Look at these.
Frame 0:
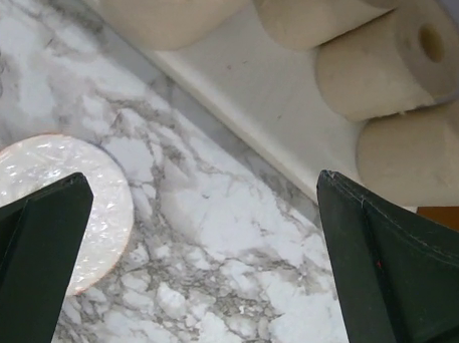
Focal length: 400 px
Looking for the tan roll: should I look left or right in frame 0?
Right.

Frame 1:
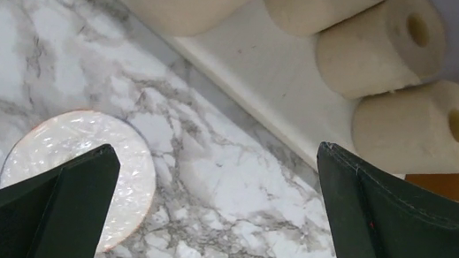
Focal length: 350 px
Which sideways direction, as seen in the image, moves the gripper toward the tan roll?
Right.

